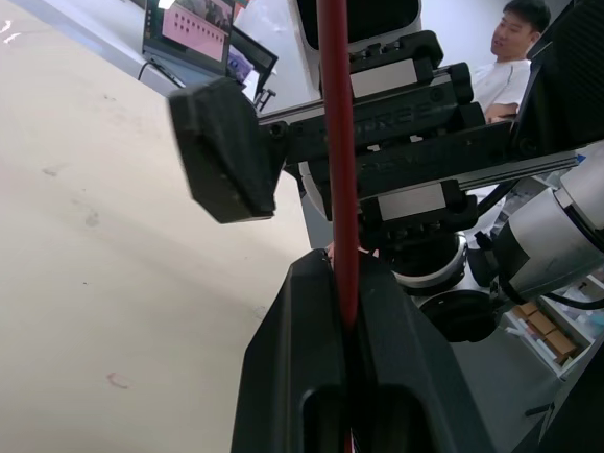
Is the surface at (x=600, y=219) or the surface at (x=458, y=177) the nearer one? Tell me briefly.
The surface at (x=458, y=177) is closer to the camera.
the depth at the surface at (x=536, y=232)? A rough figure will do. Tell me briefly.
That's 28 cm.
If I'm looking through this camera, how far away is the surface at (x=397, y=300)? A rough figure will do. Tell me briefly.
It's roughly 7 cm from the lens.
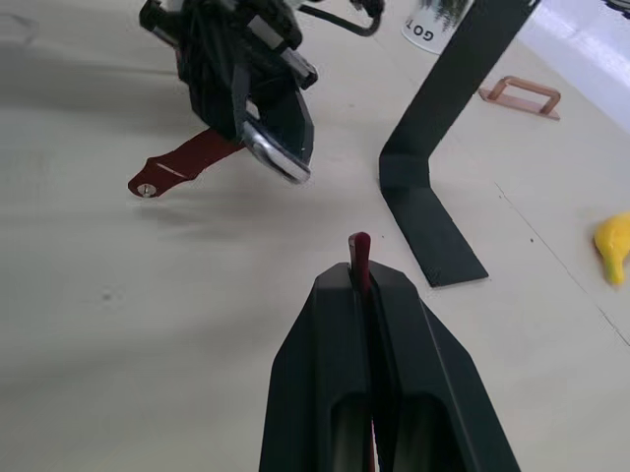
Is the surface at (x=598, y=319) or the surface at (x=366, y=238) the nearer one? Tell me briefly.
The surface at (x=366, y=238) is closer to the camera.
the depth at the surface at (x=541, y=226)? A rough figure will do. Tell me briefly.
That's 37 cm.
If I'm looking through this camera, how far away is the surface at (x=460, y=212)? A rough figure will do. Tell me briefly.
It's roughly 34 cm from the lens.
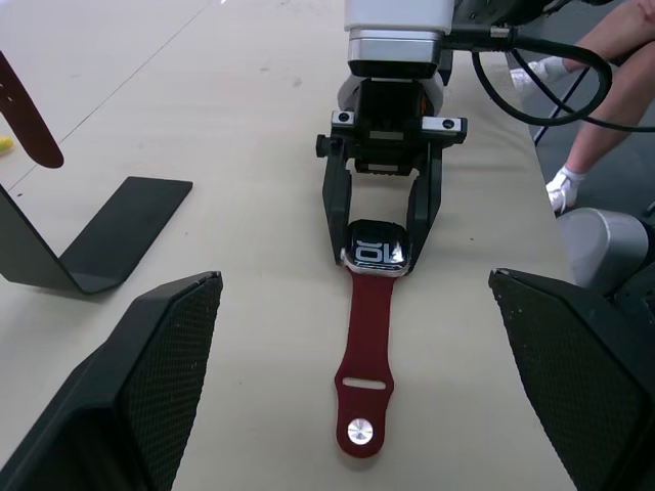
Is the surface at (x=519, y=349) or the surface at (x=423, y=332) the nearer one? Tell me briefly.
The surface at (x=519, y=349) is closer to the camera.
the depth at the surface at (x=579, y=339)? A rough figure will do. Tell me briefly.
That's 7 cm.
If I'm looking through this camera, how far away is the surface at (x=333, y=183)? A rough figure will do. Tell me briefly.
It's roughly 24 cm from the lens.
